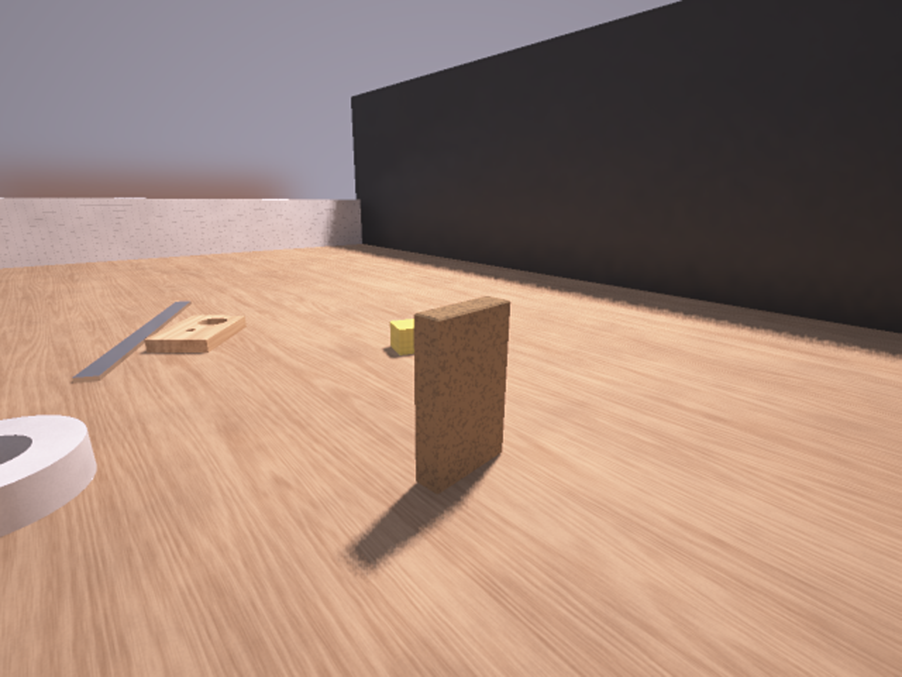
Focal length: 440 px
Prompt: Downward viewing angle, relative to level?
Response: 18 degrees.

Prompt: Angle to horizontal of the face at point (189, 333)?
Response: 1 degree.

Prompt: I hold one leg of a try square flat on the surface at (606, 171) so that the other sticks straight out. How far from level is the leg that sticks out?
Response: 0 degrees.

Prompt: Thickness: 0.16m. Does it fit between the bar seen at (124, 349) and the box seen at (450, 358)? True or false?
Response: True.

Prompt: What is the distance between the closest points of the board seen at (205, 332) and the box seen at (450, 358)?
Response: 0.24m.

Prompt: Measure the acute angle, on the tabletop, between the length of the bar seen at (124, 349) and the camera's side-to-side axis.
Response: 75 degrees.

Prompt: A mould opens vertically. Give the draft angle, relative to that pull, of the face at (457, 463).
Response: 0 degrees.

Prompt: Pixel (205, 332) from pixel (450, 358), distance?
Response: 0.28m.

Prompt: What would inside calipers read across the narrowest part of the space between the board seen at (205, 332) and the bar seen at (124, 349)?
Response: 0.01m.

